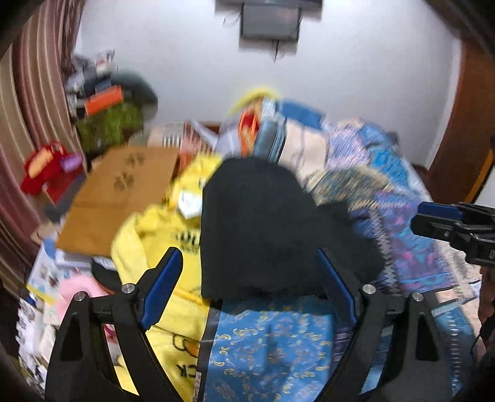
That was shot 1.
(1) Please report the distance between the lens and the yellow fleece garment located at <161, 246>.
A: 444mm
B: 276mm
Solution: B
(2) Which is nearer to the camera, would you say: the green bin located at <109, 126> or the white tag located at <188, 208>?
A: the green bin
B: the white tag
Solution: B
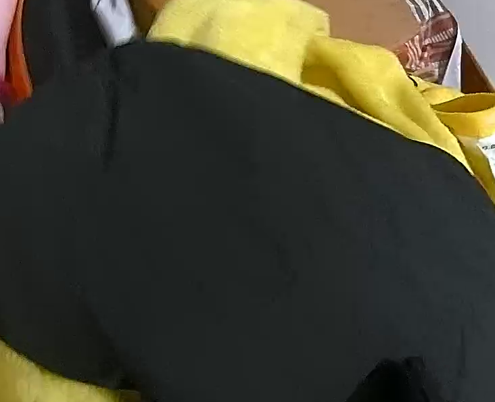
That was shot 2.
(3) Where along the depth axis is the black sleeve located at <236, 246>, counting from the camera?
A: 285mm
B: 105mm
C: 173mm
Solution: B
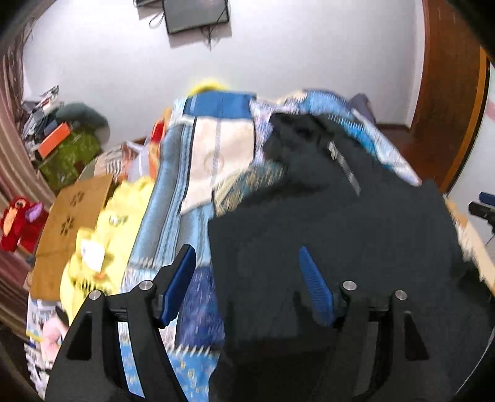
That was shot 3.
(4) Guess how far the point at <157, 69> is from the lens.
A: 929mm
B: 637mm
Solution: A
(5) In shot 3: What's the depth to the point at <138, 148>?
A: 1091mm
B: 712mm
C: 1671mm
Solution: B
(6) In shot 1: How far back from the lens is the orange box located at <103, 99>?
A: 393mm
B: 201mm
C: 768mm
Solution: C
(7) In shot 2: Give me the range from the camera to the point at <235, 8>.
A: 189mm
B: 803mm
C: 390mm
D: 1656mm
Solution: A
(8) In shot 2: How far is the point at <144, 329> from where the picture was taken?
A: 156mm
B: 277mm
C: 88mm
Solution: C
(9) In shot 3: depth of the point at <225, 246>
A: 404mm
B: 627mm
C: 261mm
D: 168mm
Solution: C
